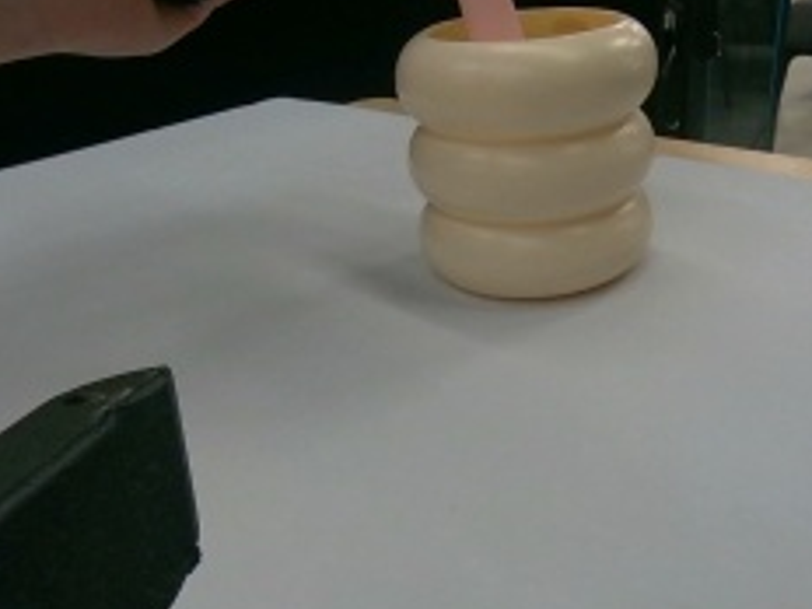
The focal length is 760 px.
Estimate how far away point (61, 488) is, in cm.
6.7
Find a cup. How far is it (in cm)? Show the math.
Pixel: (533, 152)
Edges: (411, 154), (652, 154)
Apparent span = 652 - 411 = 241 px
True span ~ 9.6 cm
Distance from the camera = focal length * true span / apparent span = 760 * 9.6 / 241 = 30.3 cm
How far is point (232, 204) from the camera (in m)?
0.451
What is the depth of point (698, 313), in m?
0.299
